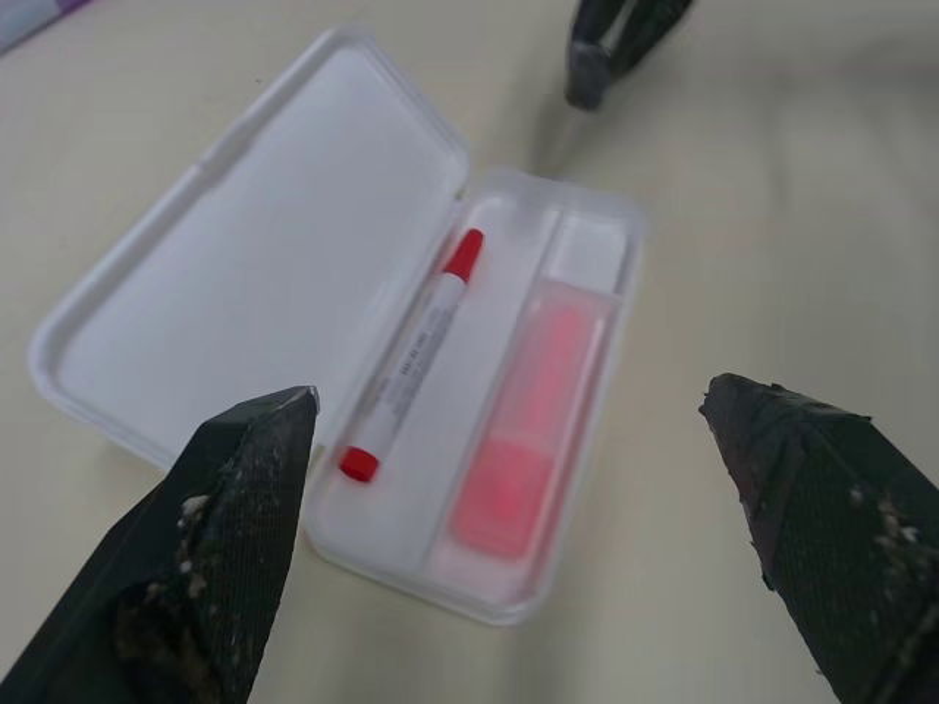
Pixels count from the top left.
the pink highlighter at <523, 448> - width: 3 centimetres.
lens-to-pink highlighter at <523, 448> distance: 20 centimetres.
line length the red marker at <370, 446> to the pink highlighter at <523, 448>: 5 centimetres.
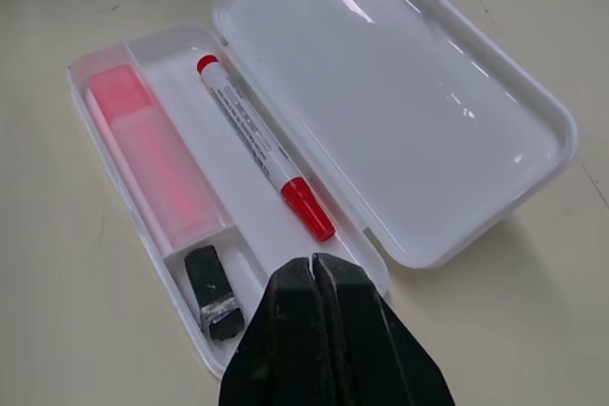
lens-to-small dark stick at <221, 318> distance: 19 centimetres.
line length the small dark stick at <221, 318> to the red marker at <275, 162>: 8 centimetres.
